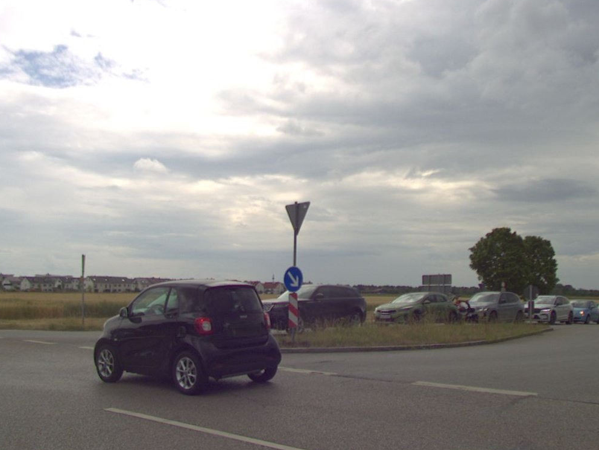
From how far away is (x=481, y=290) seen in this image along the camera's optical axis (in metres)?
49.9

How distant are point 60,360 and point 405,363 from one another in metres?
6.92

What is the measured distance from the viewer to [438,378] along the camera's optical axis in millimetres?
9293

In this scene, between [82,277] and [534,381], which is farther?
[82,277]

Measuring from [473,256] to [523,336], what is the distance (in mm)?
40352

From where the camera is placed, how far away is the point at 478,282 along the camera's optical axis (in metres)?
61.1

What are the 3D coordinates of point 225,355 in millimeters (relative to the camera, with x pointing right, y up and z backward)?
(-930, -1603, -7465)

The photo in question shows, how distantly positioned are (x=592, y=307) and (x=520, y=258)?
21.9 meters

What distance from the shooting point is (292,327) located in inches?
306

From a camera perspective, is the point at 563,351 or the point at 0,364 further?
the point at 563,351

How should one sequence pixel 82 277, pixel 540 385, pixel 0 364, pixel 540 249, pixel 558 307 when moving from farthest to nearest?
1. pixel 540 249
2. pixel 558 307
3. pixel 82 277
4. pixel 0 364
5. pixel 540 385

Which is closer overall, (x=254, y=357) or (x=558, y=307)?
(x=254, y=357)

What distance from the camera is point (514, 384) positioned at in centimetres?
871

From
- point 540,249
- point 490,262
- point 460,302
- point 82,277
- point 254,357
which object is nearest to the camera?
point 254,357

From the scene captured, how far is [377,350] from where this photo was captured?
45.0 feet

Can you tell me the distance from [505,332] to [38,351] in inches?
539

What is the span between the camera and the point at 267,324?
742cm

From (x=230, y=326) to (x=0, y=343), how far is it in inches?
451

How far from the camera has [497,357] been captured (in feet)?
41.7

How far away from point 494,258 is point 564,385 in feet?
172

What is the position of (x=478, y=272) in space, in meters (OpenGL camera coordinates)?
(17.75, -4.69, -60.98)

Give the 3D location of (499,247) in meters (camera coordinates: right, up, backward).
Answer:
(19.39, -2.30, -60.06)

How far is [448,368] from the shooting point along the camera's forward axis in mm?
10467
